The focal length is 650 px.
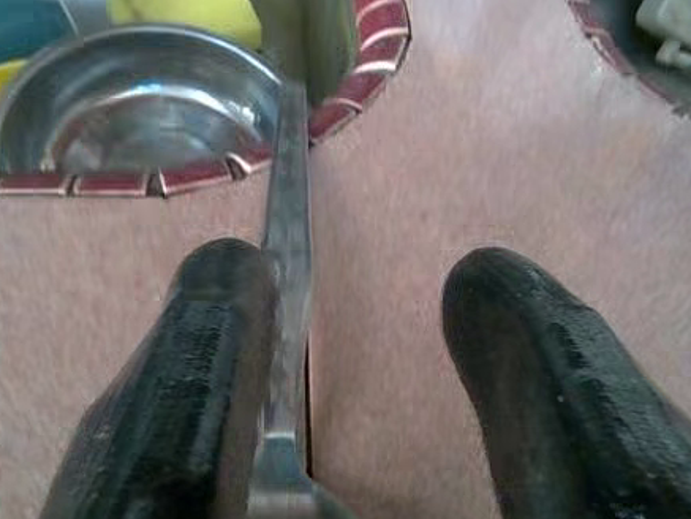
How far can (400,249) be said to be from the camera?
153mm

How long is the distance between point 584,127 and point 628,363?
0.13 m

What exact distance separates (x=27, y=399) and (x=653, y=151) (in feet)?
0.57

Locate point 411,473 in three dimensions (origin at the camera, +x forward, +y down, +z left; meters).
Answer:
(0.122, 0.040, -0.012)

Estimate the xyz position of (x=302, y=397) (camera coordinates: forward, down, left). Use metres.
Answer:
(0.127, 0.027, 0.009)

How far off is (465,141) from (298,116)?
4.7 cm

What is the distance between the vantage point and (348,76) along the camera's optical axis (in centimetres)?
19.4

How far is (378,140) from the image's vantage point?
173 mm

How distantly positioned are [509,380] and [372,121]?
113 mm

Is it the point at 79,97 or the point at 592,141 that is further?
the point at 79,97

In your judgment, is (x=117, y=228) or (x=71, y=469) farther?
(x=117, y=228)

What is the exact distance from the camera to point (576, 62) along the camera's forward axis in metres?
0.20

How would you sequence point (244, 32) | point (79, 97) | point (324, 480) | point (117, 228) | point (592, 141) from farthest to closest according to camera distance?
point (244, 32), point (79, 97), point (592, 141), point (117, 228), point (324, 480)

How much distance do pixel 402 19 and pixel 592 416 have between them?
17.3 cm

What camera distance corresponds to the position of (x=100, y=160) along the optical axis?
0.933 ft

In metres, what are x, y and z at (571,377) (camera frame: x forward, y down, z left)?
(0.068, 0.012, -0.024)

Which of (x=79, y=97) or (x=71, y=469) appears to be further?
(x=79, y=97)

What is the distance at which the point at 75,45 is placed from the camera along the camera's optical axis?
0.896 ft

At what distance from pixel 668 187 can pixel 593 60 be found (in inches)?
2.16

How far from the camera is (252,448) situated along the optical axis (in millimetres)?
72

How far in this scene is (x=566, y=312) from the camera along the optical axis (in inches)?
3.10

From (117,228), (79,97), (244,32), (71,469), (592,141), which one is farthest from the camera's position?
(244,32)

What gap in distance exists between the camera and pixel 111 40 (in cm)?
28.3
